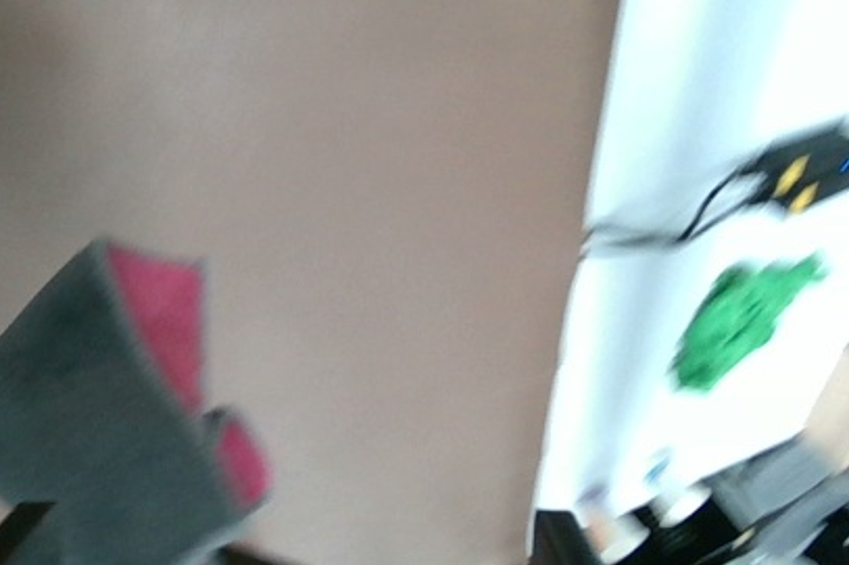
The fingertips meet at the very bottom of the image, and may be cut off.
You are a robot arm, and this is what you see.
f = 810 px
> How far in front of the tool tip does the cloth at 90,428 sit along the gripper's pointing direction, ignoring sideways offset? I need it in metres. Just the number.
0.102
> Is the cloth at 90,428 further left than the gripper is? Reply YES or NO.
YES
